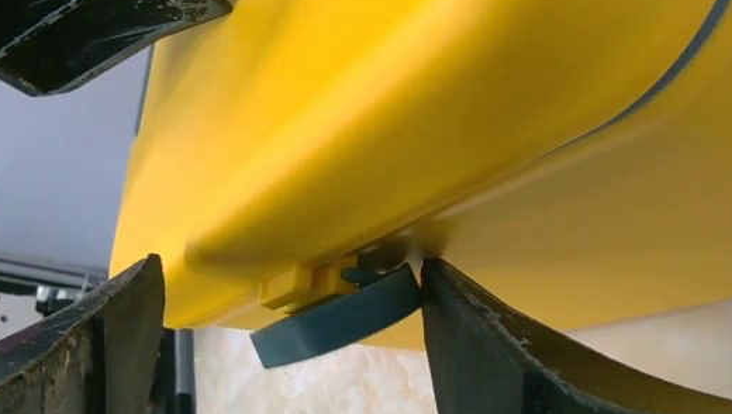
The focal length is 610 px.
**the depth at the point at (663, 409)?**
roughly 0.07m

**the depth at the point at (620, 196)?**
roughly 0.12m

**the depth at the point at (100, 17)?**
roughly 0.17m

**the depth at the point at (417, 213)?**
roughly 0.12m

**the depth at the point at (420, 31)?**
roughly 0.08m

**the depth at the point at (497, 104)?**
roughly 0.09m

